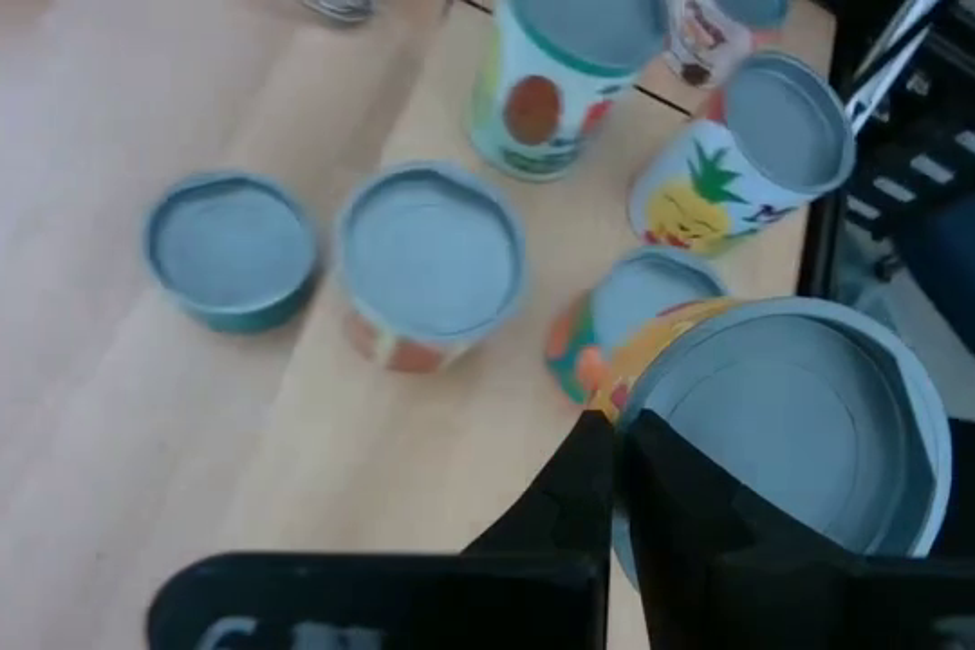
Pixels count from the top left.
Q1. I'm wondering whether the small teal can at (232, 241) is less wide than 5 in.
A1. Yes

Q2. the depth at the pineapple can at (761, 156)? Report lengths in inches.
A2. 8.8 in

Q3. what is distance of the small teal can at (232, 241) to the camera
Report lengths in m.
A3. 0.246 m

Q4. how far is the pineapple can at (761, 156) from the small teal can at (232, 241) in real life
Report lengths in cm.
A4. 21.9 cm

